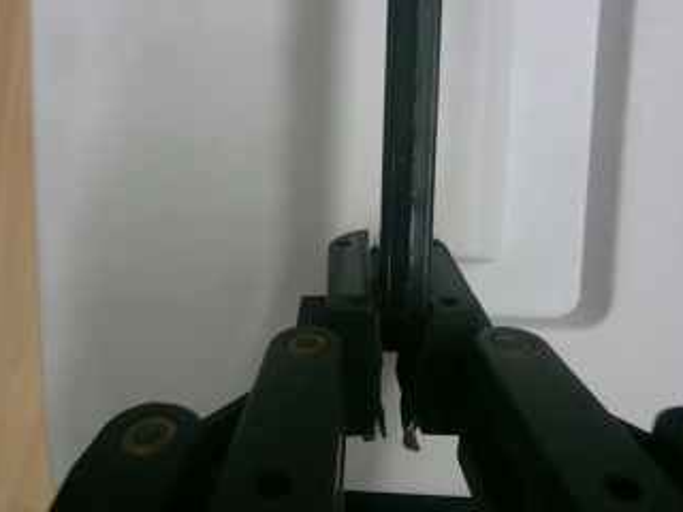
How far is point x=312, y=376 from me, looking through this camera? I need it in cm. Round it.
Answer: approximately 7 cm
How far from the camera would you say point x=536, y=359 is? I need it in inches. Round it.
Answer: approximately 3 in
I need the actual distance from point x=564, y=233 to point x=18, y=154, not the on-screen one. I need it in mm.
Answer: approximately 326 mm
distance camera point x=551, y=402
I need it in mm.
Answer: approximately 62 mm
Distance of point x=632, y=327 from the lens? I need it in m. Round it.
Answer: approximately 0.16 m
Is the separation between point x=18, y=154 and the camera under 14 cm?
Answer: no
